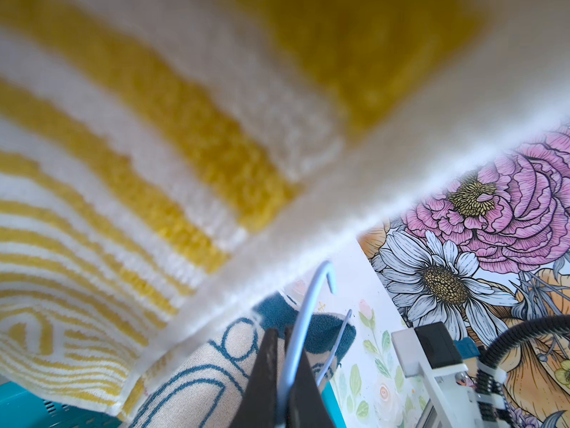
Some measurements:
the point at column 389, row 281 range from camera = 74.8 cm.
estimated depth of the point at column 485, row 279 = 57.1 cm.
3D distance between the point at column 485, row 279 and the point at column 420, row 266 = 14.0 cm.
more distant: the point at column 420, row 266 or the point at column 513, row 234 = The point at column 420, row 266.
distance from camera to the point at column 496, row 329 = 56.8 cm.
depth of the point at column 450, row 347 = 19.4 cm.
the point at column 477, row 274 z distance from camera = 58.2 cm.
